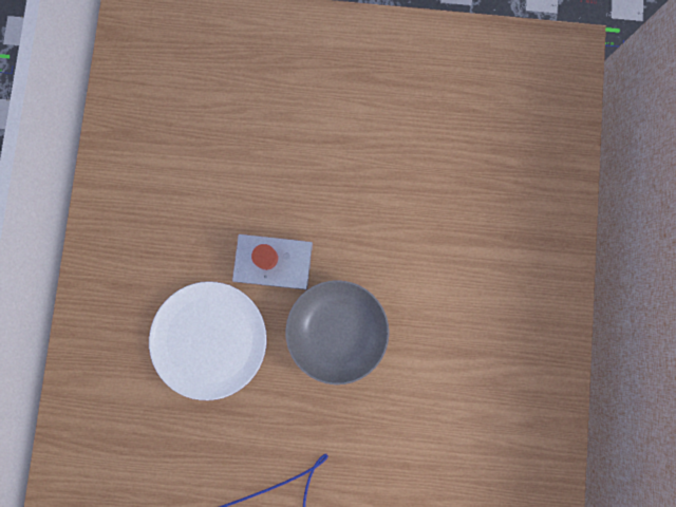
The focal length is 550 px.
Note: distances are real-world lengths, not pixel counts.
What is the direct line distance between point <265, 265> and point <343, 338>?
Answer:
around 0.186 m
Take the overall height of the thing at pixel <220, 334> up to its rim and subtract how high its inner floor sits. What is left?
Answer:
around 0.013 m
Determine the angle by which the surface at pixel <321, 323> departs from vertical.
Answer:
around 89°
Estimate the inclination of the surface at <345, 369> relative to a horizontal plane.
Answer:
around 40°
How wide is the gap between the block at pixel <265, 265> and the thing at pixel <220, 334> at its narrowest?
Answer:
around 0.009 m
